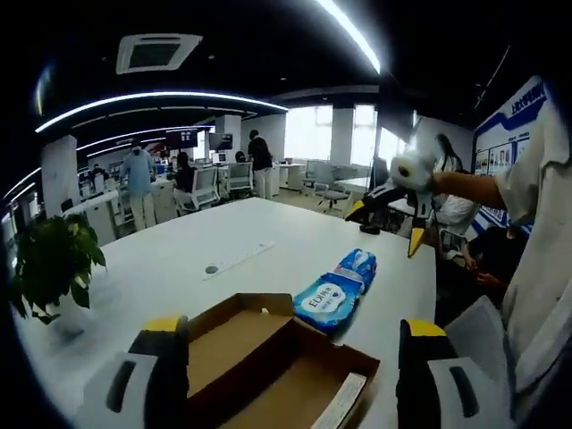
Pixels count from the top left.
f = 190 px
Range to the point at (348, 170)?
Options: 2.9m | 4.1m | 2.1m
4.1m
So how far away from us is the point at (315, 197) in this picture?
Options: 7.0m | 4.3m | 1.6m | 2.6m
4.3m
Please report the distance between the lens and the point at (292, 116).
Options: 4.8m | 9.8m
4.8m
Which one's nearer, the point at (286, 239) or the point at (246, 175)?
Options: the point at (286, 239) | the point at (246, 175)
the point at (286, 239)
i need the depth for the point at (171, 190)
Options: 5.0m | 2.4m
2.4m
